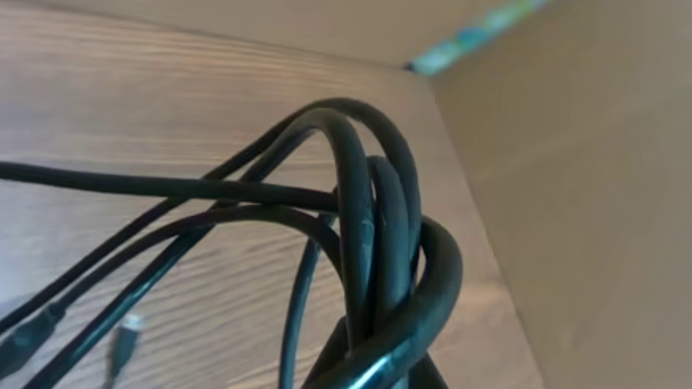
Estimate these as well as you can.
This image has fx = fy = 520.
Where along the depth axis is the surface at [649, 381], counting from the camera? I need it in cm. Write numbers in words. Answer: Seventy centimetres
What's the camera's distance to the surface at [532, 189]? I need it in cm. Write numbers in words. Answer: Eighty centimetres
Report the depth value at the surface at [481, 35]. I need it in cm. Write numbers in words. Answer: Eighty-three centimetres
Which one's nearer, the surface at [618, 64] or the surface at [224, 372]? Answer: The surface at [224, 372]
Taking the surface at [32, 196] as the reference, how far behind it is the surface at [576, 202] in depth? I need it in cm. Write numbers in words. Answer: Thirty-three centimetres
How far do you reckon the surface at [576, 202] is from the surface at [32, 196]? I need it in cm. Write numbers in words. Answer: Sixty-eight centimetres
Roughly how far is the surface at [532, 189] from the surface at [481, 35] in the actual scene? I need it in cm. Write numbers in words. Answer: Twenty-seven centimetres
